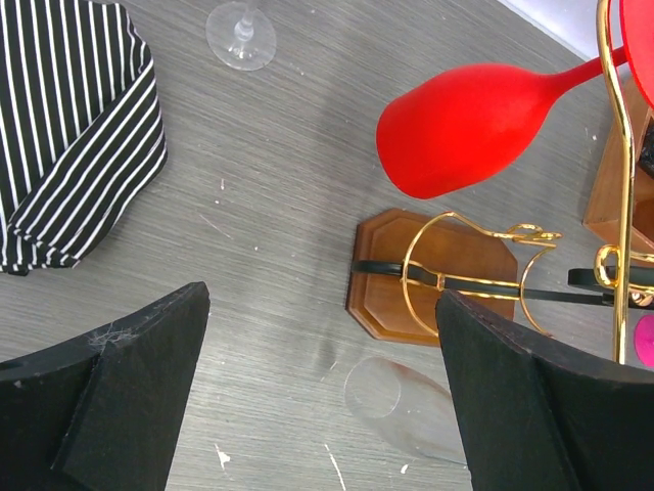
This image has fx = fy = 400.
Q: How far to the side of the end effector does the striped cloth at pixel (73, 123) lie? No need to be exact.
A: 198 mm left.
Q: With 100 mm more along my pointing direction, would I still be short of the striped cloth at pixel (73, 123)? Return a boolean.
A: True
